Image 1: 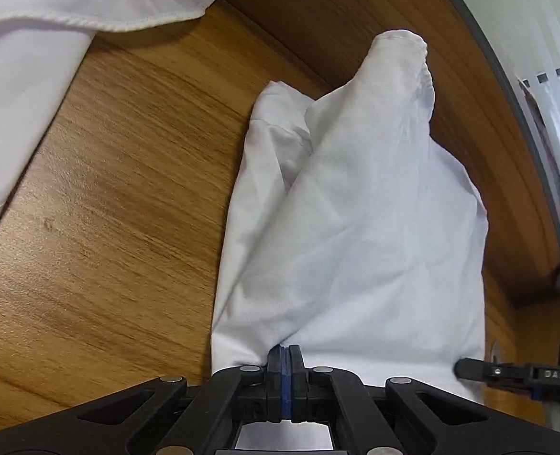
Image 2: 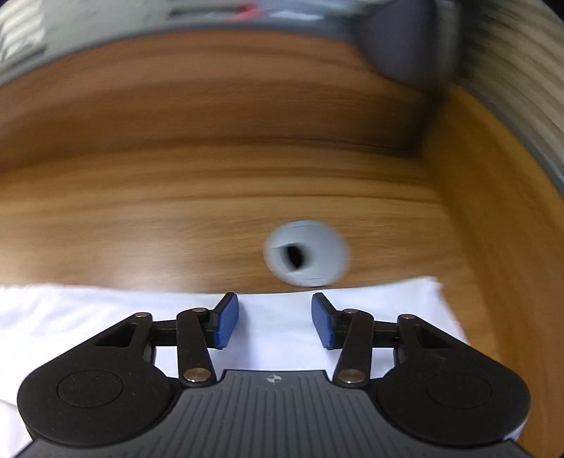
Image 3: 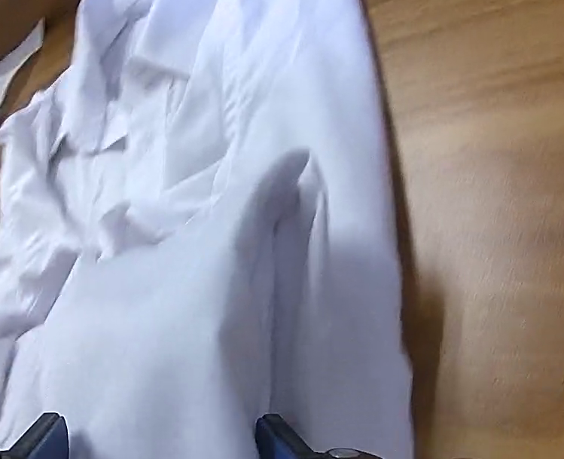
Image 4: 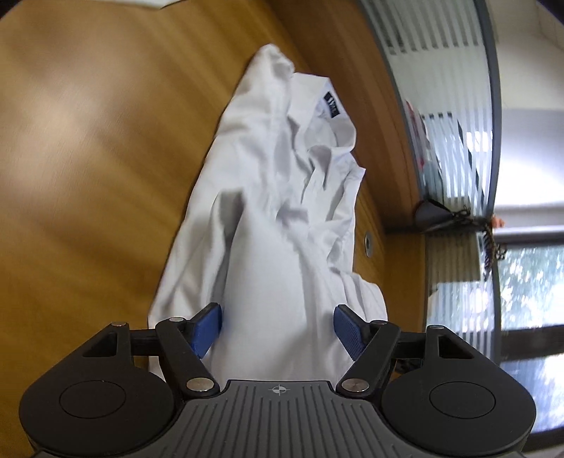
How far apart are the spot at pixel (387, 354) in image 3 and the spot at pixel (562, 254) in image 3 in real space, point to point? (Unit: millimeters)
68 millimeters
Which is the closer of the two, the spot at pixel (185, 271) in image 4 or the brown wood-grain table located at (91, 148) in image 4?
the brown wood-grain table located at (91, 148) in image 4
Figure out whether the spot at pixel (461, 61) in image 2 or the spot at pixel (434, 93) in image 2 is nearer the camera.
the spot at pixel (461, 61) in image 2
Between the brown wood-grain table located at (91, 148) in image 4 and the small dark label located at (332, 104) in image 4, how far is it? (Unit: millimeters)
383 millimeters
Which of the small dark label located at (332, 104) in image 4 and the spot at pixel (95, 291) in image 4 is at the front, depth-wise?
the spot at pixel (95, 291) in image 4
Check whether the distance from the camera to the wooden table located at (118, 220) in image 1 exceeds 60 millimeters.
yes
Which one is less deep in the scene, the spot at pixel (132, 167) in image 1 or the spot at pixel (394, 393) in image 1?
the spot at pixel (394, 393) in image 1
